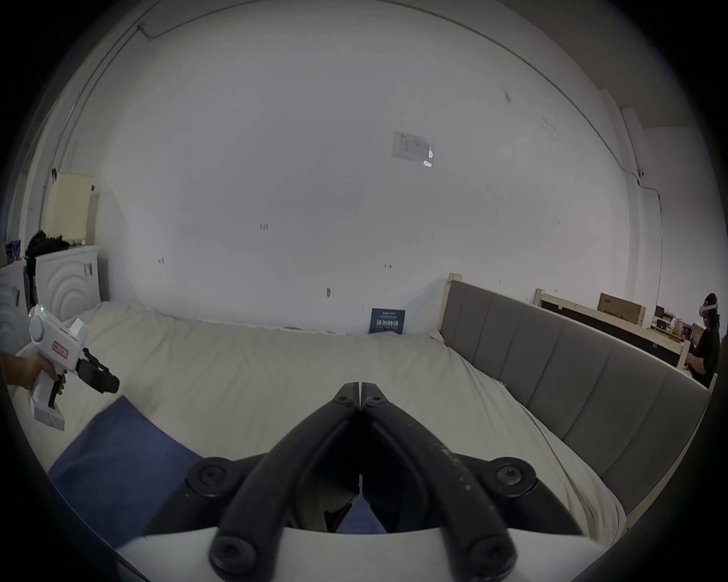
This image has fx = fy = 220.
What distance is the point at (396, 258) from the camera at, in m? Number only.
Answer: 1.039
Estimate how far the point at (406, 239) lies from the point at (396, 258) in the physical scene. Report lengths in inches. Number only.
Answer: 4.2
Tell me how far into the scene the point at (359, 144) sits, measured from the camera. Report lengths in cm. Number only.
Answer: 89.4
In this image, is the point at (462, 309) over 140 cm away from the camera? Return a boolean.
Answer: False
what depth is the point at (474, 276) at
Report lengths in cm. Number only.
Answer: 113.2
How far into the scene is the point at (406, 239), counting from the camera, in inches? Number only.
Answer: 40.5
